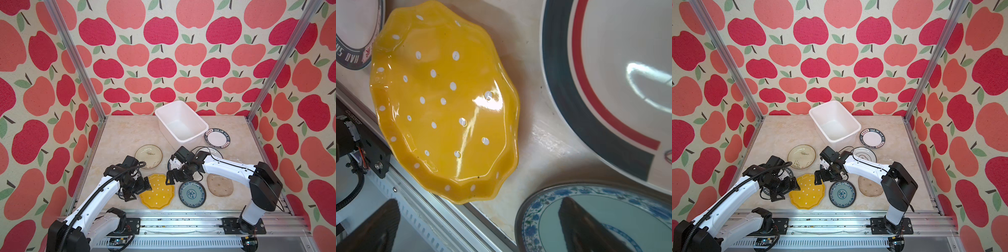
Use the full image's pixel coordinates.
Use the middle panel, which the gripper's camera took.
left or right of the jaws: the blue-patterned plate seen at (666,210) Right.
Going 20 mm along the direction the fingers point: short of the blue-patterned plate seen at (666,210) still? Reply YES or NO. NO.
